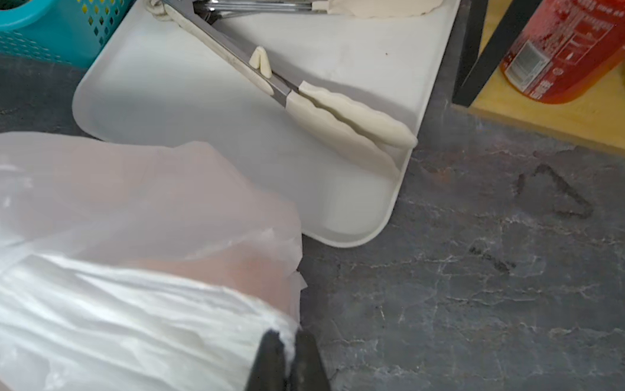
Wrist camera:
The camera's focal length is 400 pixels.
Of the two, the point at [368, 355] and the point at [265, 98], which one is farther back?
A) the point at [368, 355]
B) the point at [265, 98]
B) the point at [265, 98]

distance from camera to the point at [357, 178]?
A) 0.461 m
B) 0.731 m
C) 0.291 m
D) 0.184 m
C) 0.291 m

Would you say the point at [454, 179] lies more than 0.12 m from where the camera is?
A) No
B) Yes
B) Yes

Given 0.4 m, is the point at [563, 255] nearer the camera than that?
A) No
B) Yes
B) Yes

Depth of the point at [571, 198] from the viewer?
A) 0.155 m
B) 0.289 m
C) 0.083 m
B) 0.289 m

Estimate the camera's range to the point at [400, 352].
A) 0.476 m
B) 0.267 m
B) 0.267 m

